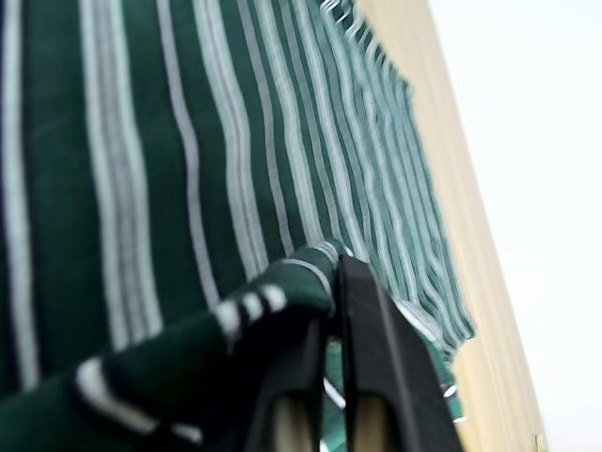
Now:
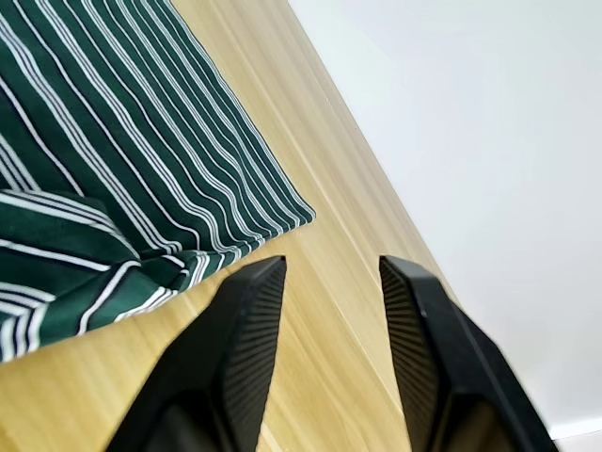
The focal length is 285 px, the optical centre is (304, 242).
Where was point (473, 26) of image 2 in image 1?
out of view
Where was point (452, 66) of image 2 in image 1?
out of view
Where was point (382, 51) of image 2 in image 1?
[558, 183]
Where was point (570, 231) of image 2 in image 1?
out of view
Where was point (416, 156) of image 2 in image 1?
[565, 296]
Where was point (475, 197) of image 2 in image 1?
out of view
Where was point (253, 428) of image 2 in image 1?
on the gripper
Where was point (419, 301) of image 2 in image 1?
on the gripper
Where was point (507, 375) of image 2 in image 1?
on the gripper
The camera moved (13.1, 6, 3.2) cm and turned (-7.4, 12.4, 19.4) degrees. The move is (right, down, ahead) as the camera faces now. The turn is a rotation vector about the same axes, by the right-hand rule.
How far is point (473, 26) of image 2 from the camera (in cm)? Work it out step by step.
Match in image 1: out of view, so can't triangulate
Depth by eye ≈ 51.1 cm
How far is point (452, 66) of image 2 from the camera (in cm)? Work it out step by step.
Match in image 1: out of view, so can't triangulate
Depth by eye ≈ 54.2 cm
